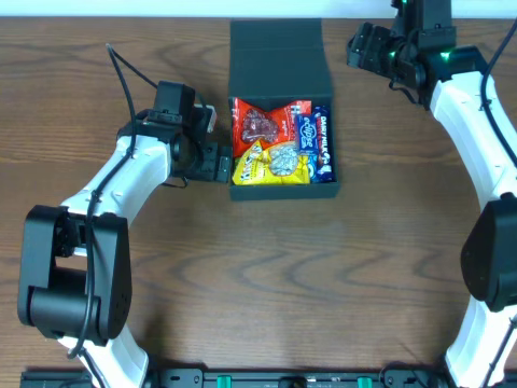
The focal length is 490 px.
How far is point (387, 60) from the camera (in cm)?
73.1
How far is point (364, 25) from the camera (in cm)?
74.9
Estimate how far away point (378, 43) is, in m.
0.745
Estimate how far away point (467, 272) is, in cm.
54.2
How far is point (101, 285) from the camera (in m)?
0.465
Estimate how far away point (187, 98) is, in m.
0.735
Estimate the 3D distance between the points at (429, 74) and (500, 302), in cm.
27.5
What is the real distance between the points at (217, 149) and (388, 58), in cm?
30.7
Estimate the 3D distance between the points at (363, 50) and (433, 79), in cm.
20.5
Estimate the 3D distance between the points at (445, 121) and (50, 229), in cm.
45.0
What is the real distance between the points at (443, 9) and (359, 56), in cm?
17.2
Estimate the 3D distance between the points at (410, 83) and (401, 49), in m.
0.109
